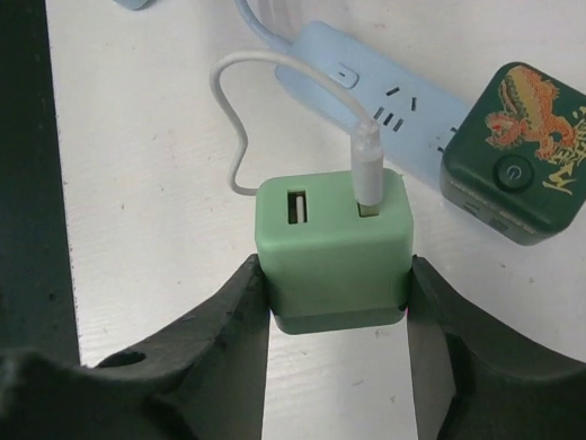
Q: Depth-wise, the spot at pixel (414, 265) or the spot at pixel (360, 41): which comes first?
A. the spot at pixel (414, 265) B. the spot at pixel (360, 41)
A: A
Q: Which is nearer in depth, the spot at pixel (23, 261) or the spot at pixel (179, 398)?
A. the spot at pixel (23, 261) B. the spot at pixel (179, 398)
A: B
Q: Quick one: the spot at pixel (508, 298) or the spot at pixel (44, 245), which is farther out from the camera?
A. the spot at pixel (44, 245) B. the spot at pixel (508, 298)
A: A
